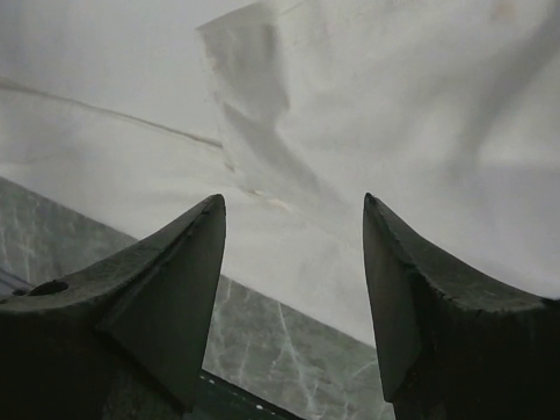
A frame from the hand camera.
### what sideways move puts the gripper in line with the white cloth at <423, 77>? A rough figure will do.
right: 6 cm

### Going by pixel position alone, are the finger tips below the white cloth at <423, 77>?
yes

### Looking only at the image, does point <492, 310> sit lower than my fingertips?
yes

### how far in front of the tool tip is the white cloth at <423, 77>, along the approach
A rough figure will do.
8 cm

